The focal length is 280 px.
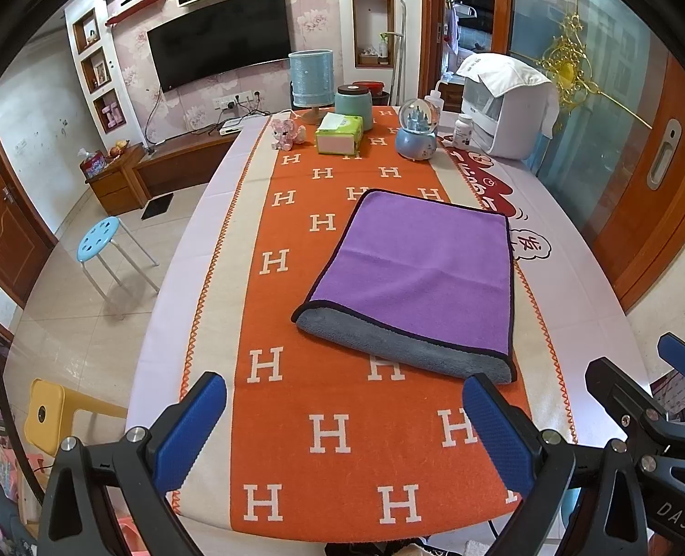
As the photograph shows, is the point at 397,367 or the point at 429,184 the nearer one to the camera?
the point at 397,367

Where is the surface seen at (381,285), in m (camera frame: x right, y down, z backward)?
(0.056, 0.010, -0.405)

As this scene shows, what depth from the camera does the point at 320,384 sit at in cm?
32.2

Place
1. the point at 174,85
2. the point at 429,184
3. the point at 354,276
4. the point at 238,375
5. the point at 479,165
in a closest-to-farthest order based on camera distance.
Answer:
the point at 238,375 → the point at 354,276 → the point at 429,184 → the point at 479,165 → the point at 174,85

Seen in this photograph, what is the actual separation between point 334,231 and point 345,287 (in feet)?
0.42

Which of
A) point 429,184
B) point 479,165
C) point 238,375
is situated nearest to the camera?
point 238,375

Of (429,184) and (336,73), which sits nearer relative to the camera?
(429,184)

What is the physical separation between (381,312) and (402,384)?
0.10 meters

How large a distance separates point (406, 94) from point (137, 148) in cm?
224.4

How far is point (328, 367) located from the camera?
13.19 inches

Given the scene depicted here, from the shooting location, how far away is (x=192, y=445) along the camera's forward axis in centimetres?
7.3

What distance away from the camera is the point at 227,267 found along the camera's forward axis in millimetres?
446

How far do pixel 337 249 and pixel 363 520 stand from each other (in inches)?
15.23

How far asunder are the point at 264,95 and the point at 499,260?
7.374 feet

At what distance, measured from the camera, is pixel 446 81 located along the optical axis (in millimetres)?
1349

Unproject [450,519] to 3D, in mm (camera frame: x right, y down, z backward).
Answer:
(120, 263, -206)

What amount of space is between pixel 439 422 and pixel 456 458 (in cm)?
5.1

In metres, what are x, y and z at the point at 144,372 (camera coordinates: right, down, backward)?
(-0.296, 0.136, -0.328)

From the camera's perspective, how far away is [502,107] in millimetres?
541

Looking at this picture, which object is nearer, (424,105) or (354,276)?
(354,276)

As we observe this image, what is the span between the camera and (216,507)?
0.722 feet

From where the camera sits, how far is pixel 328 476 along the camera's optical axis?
0.826 ft

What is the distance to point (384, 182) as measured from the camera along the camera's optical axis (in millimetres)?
580
